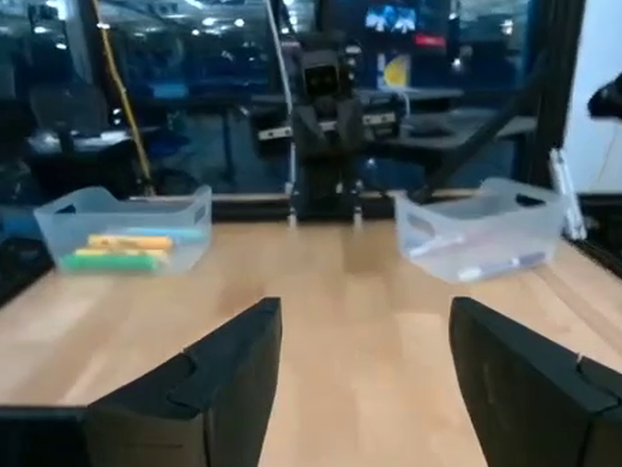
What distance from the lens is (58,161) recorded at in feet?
6.742

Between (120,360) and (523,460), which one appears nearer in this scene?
(523,460)

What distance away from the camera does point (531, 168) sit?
741 mm

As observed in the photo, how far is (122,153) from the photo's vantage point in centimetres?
215.4

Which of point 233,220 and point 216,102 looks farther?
point 216,102

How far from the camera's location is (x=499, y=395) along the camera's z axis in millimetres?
80

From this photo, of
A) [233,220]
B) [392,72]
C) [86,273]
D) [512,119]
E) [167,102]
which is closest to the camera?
[86,273]

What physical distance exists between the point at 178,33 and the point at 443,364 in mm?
3316

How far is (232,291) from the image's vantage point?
540 mm

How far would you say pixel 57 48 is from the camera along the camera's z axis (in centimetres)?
325.8

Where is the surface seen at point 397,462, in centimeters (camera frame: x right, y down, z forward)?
(5.8, 15.3, 30.0)

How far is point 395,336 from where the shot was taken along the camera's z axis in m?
0.440

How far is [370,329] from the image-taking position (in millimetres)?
453

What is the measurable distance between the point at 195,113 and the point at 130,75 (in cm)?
51.4

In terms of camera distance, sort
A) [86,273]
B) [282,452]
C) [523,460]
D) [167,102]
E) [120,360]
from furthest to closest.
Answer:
[167,102]
[86,273]
[120,360]
[282,452]
[523,460]

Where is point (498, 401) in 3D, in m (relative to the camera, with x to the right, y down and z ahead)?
(0.034, 0.030, 0.080)

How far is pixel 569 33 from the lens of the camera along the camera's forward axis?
65.3 cm

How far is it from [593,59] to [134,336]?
3.316 m

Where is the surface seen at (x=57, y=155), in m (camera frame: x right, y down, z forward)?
(-1.106, -0.338, 2.025)

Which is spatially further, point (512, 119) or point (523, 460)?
point (512, 119)

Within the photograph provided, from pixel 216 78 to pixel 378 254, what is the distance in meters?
2.922

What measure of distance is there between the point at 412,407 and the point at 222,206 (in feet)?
1.831

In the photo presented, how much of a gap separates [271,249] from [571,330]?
1.292 feet
